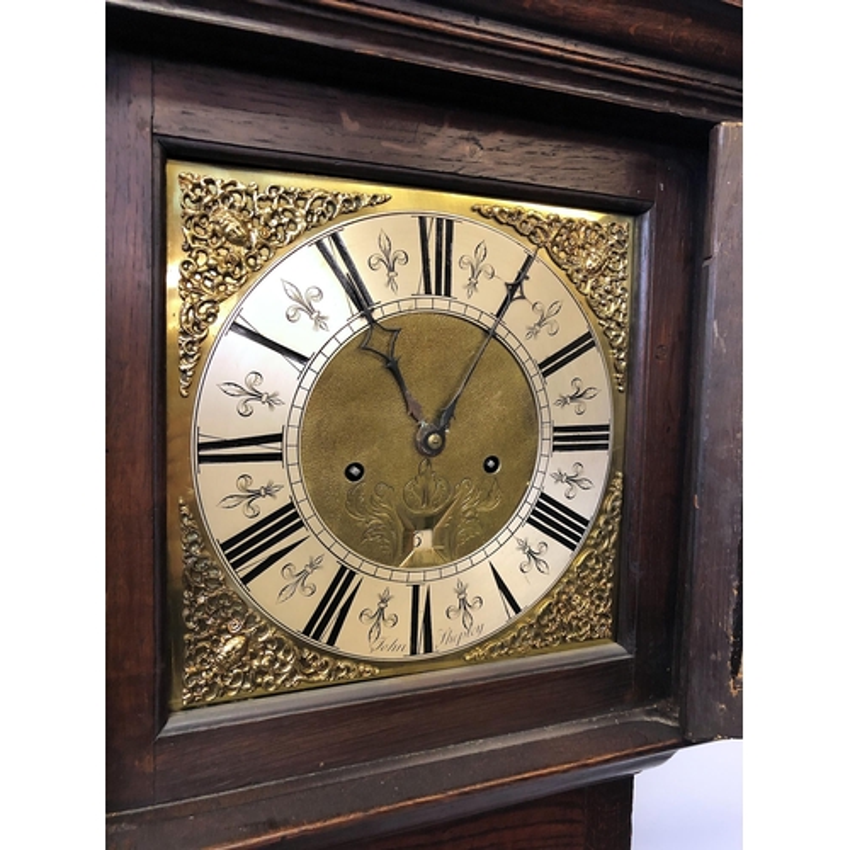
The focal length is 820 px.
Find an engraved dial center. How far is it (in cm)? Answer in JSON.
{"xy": [391, 458], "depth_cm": 47.4}
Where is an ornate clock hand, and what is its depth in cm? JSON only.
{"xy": [437, 430], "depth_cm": 47.9}
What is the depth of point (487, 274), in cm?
48.6
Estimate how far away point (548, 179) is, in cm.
49.3
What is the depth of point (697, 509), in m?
0.51
